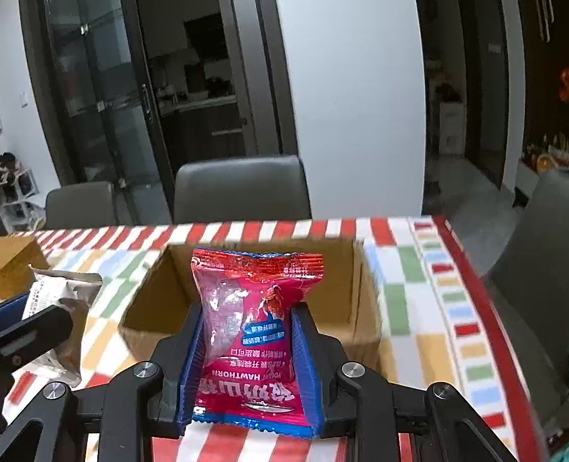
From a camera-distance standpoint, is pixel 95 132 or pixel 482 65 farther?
pixel 482 65

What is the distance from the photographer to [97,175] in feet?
5.677

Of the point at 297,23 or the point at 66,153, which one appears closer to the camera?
the point at 297,23

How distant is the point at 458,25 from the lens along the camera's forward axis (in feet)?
7.843

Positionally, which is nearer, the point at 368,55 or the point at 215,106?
the point at 368,55

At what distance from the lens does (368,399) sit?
0.067 meters

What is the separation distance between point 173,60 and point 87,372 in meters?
3.757

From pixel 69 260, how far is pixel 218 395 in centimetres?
74.6

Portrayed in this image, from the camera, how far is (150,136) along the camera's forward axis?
4.950 feet

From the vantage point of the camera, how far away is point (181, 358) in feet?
0.260

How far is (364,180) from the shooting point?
4.604 ft

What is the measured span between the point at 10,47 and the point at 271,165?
6.668 ft

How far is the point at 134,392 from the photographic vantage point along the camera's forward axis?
6.2 centimetres

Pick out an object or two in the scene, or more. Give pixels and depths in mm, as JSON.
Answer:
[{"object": "red pack", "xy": [254, 328], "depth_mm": 103}]

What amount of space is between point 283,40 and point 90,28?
1134mm

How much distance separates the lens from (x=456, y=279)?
46.4 centimetres

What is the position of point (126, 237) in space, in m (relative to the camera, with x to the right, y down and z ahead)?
(-0.398, 0.018, 0.718)

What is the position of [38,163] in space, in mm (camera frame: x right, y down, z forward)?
(-1659, -462, 1593)
